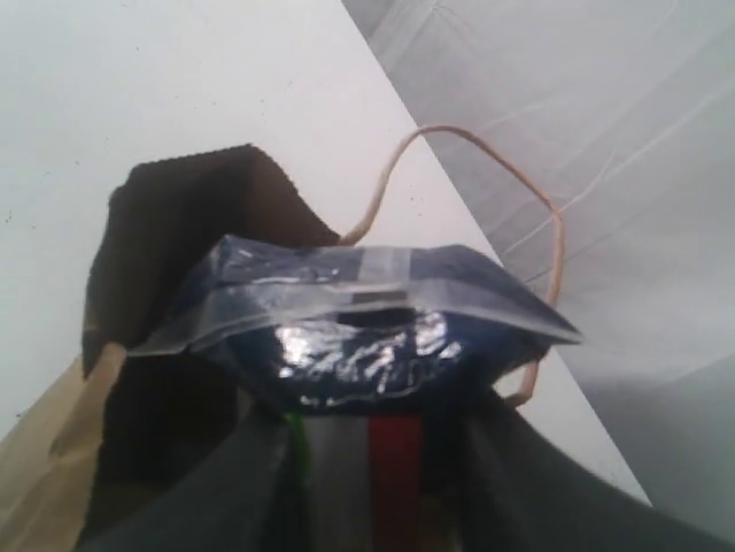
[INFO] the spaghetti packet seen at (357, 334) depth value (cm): 8.9
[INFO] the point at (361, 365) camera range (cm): 8.7
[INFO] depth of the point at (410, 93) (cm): 80.7
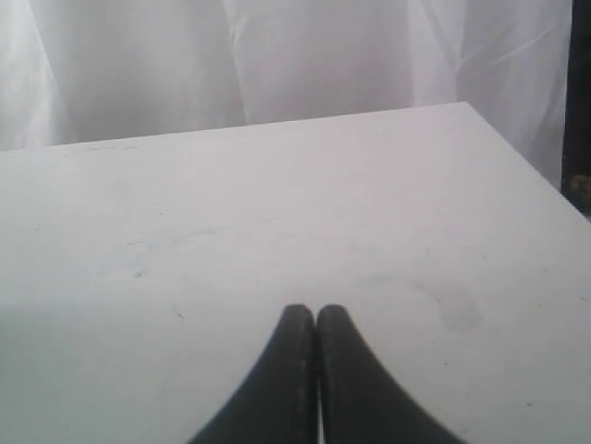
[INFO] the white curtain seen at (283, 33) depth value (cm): 74.5
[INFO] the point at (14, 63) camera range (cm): 75.0
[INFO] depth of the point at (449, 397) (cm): 33.6
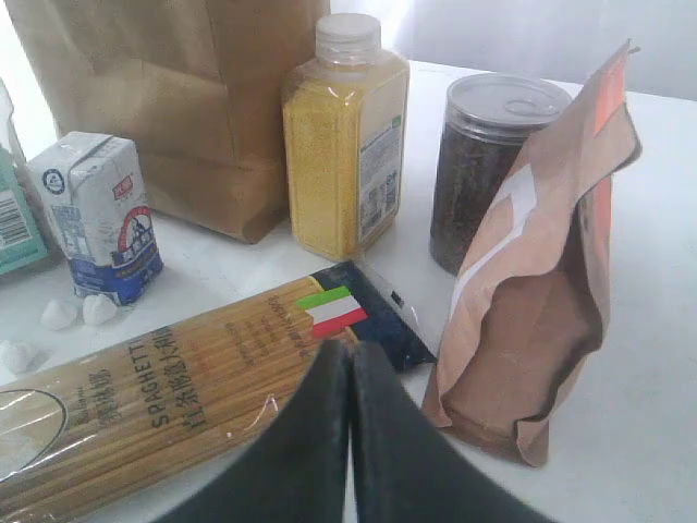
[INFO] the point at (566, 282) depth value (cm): 21.1
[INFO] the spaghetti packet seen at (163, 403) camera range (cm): 26.4
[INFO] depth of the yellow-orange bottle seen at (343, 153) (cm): 33.0
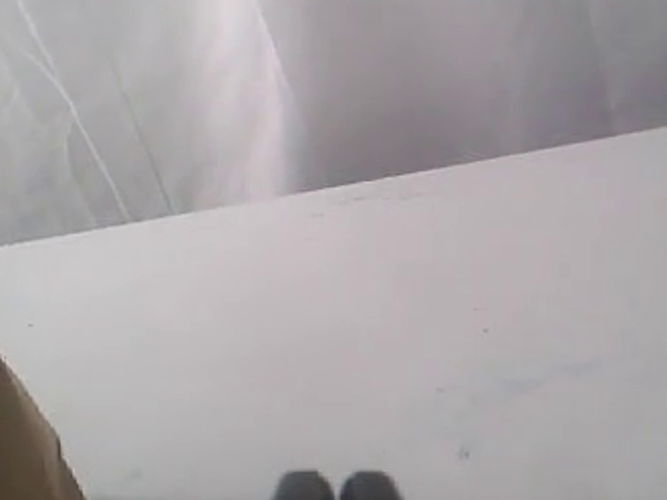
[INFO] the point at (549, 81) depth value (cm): 78.0
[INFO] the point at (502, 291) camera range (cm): 60.2
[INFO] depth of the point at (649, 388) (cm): 49.5
